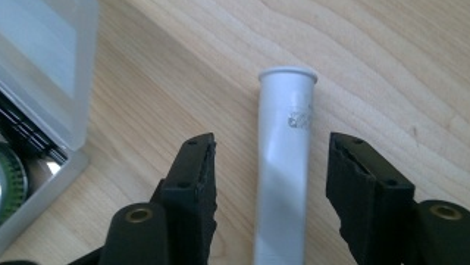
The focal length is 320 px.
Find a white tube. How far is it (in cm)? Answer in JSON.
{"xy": [284, 180], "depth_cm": 13.0}
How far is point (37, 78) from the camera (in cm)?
15.6
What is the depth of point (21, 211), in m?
0.134
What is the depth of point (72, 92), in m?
0.155
